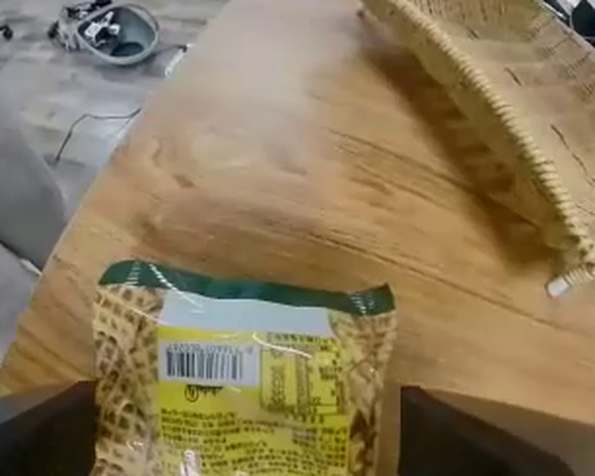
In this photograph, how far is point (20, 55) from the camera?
1115 mm

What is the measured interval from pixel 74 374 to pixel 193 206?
8.7 cm

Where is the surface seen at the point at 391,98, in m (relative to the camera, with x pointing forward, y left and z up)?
(0.178, -0.061, 0.087)

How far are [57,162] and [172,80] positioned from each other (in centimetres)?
118.4

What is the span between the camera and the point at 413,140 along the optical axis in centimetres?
16.6

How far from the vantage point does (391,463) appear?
0.330ft

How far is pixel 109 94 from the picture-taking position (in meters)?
1.082

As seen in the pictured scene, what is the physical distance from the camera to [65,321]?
9.4 centimetres

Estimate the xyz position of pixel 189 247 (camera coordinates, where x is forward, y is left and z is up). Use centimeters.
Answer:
(11.7, 4.5, -0.4)

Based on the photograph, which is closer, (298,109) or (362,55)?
(298,109)

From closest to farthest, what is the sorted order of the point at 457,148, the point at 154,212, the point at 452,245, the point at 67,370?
the point at 67,370 → the point at 154,212 → the point at 452,245 → the point at 457,148

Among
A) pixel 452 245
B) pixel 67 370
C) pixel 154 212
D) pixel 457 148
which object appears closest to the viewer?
pixel 67 370

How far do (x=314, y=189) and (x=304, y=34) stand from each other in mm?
133

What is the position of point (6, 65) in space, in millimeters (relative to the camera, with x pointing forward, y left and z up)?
(1076, 1636, 1073)

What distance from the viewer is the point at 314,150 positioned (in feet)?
0.488

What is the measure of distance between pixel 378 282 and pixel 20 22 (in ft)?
8.890

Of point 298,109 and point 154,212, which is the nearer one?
point 154,212

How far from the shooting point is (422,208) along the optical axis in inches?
5.86

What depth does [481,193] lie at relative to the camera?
162 mm

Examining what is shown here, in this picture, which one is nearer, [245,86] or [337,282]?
[337,282]

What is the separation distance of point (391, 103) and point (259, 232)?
0.394 feet

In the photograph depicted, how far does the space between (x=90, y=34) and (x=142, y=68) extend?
35.2cm

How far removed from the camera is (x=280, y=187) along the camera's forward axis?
0.448 ft
